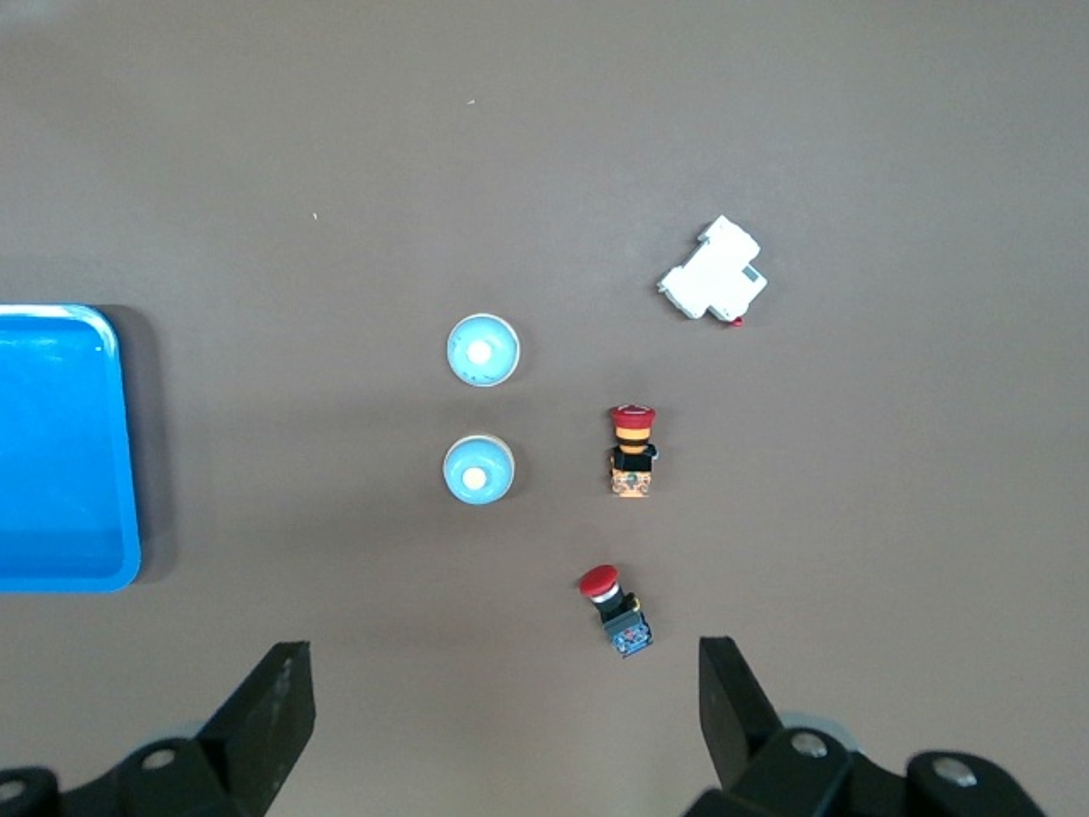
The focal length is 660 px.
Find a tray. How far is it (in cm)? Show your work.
Position in the image: (70, 535)
Endpoints: (69, 305), (69, 591)
Span in the image = 591 - 305 = 286 px
Real span ≈ 27.0 cm
Depth = focal length · real span / span in the image = 660 · 27.0 / 286 = 62.3 cm
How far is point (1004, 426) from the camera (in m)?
0.584
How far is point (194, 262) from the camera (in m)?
0.587
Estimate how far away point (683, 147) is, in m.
0.557
